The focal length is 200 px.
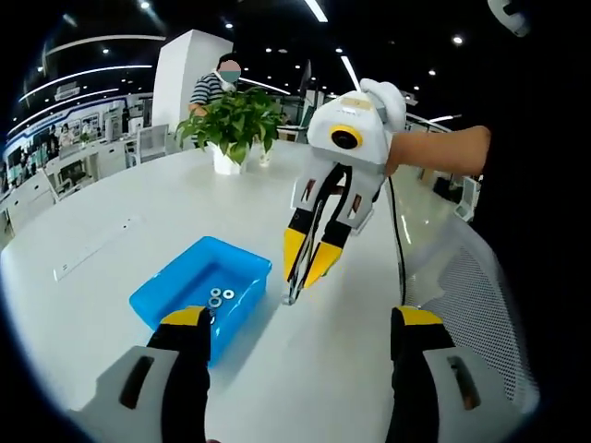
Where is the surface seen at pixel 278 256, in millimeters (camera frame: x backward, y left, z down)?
(-352, 38, 62)

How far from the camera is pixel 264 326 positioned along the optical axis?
0.23 metres

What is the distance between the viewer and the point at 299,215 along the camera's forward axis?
0.616ft

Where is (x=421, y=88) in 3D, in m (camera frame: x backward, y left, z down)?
(-3.302, -3.082, -3.383)

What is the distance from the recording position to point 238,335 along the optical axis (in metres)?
0.20

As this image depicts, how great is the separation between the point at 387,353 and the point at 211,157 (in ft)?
3.52

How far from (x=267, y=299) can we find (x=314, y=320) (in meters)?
0.07

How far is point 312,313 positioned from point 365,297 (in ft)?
0.31

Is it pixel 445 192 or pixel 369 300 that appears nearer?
pixel 369 300

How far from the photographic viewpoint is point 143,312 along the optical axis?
0.16 m

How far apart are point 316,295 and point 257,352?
0.416 feet

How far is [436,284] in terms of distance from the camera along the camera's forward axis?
26.4 cm

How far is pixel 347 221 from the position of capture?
0.18m

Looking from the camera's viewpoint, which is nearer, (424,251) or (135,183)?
(424,251)

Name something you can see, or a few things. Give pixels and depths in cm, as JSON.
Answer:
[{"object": "container", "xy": [165, 298], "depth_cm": 20.8}, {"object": "tweezers", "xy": [294, 284], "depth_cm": 18.3}]

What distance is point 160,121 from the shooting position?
239.8 cm

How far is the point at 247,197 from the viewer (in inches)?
21.76

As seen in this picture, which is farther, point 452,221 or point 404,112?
point 452,221
